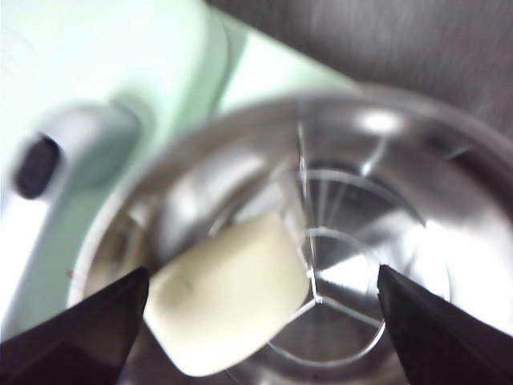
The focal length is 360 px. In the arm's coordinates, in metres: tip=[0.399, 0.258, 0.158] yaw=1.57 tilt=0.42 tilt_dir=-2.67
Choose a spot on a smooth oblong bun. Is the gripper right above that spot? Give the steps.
Smooth oblong bun: pixel (228, 293)
Spot straight below the gripper: (265, 278)
Gap right in the image ≈ -0.011 m
Gap up in the image ≈ -0.004 m
Image right, in the arm's axes = (cos(yaw), sin(yaw)) = (cos(1.57), sin(1.57)) = (0.001, 1.000)
Image up, in the arm's axes = (-sin(yaw), cos(yaw)) = (-1.000, 0.001)
Move = gap right × image right + gap up × image up = -0.011 × (0.001, 1.000) + (-0.004) × (-1.000, 0.001) = (0.004, -0.011) m
New position = tip + move = (0.399, 0.258) + (0.004, -0.011) = (0.403, 0.247) m
Distance to move = √(0.004² + (-0.011)²) = 0.012 m
Lined up (within 0.02 m)? 0.012 < 0.02, so yes
